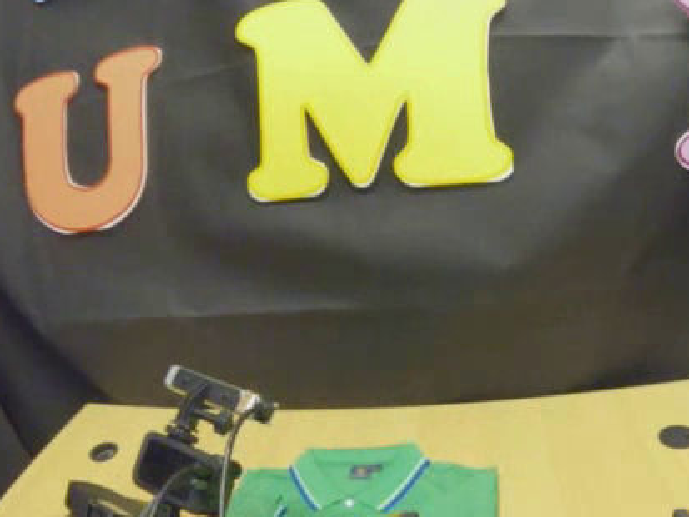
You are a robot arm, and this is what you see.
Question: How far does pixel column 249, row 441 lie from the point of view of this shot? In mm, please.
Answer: 761 mm

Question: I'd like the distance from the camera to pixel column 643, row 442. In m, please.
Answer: 0.570 m

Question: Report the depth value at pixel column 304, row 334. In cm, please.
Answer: 77.9 cm

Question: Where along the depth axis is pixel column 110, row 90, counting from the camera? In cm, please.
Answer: 76.4 cm

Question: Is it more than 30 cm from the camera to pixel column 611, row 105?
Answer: yes

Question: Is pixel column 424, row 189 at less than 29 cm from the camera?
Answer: no

